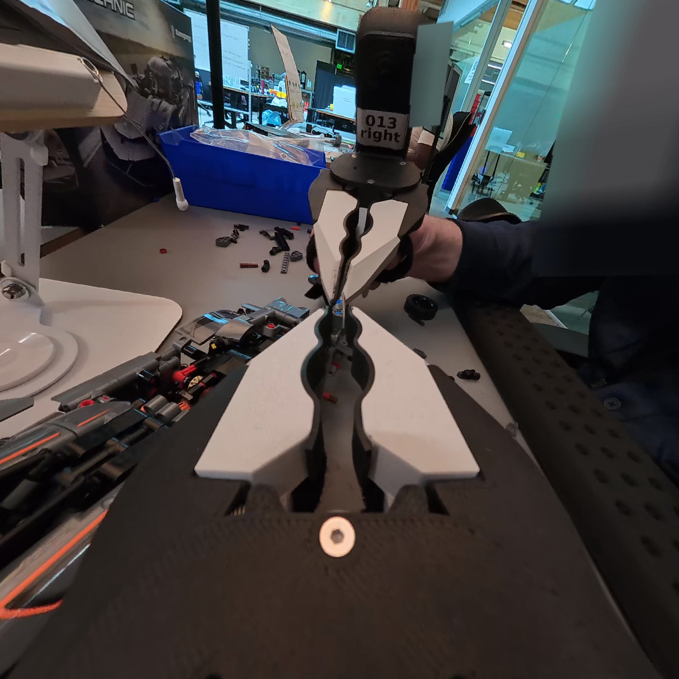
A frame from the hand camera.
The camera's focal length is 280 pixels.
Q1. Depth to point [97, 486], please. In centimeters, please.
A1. Around 9.4 centimeters.

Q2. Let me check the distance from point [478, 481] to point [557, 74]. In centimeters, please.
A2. About 571.9 centimeters apart.

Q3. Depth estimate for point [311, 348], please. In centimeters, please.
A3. I'd say 10.2 centimeters.

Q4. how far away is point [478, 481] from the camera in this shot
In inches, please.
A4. That's 2.4 inches.

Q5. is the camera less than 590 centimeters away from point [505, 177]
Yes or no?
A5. yes

